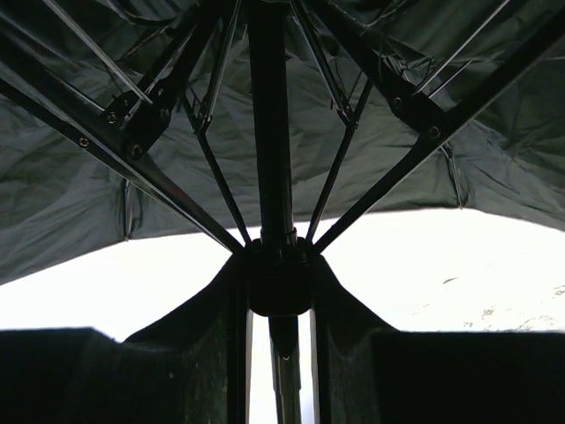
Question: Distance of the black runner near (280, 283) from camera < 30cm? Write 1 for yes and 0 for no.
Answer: 1

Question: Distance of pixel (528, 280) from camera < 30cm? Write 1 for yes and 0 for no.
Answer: 0

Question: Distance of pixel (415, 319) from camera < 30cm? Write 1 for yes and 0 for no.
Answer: 0

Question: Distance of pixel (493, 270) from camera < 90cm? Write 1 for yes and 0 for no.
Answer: 1

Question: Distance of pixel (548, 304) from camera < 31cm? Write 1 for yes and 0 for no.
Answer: 0

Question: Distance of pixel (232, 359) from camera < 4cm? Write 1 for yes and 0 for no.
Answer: 0

